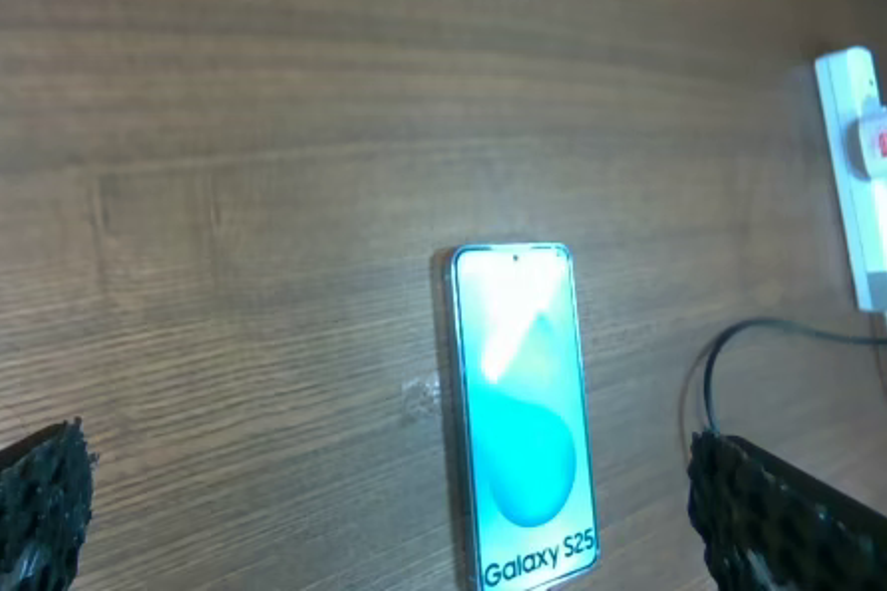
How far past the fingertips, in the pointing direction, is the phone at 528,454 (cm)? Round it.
13
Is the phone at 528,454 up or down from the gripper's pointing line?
down
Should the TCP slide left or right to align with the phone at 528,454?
right
